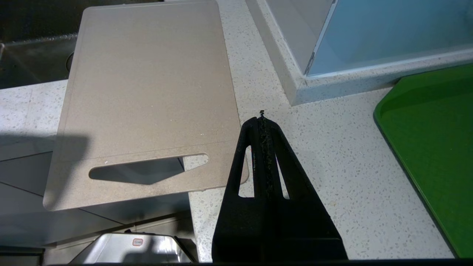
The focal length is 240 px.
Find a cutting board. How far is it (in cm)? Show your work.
Location: (147, 92)
Opposite edges: (62, 109), (234, 97)
Size in pixels = sqrt((234 - 62)^2 + (109 - 97)^2) = 172 px
True size ≈ 25.2 cm
Distance = focal length * true size / size in pixels = 240 * 25.2 / 172 = 35.2 cm
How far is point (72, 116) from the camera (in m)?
0.336
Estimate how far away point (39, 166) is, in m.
0.393
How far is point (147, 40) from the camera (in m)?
0.410
